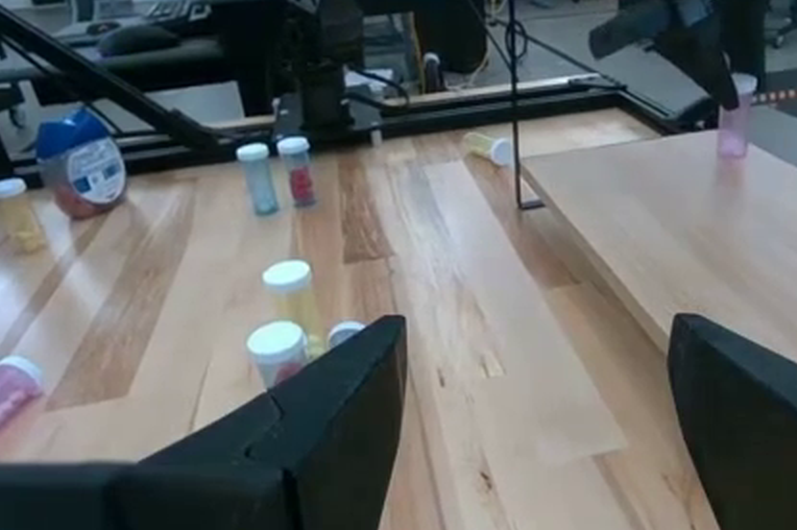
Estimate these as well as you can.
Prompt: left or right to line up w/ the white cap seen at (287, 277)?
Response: I'm going with left.

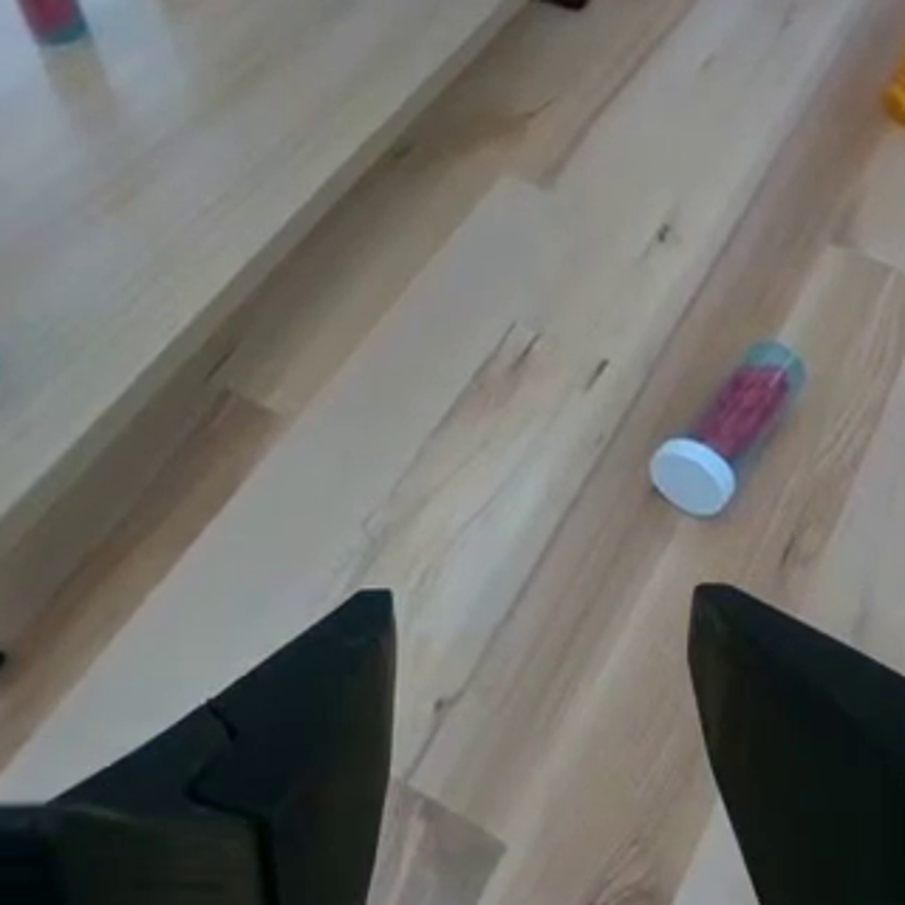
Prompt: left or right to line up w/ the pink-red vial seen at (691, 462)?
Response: I'm going with right.

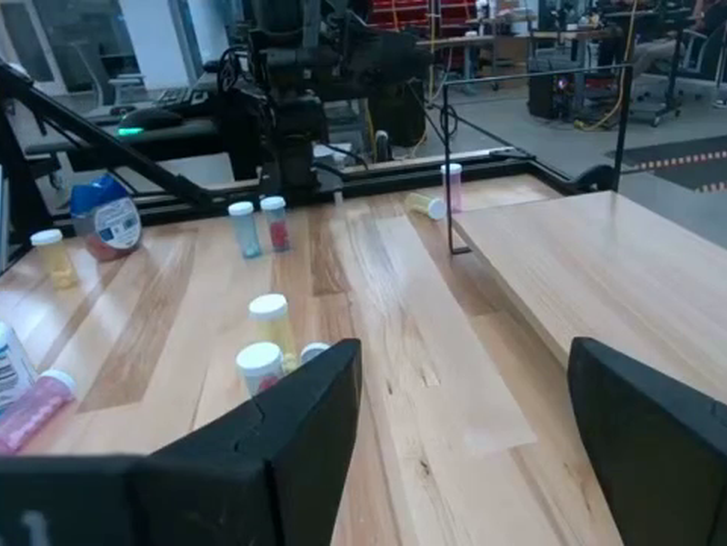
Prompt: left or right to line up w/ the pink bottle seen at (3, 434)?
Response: I'm going with left.

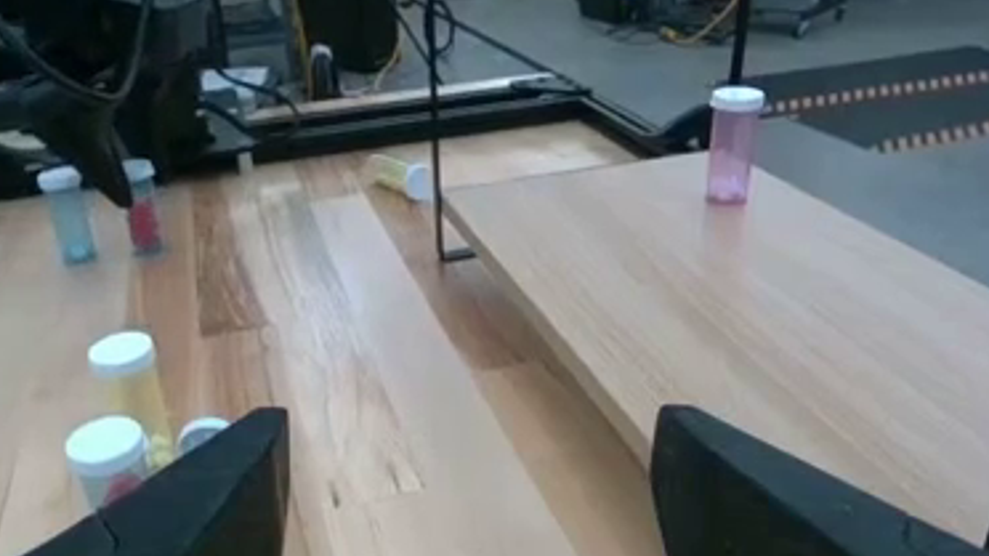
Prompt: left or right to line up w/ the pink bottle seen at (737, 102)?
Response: I'm going with right.

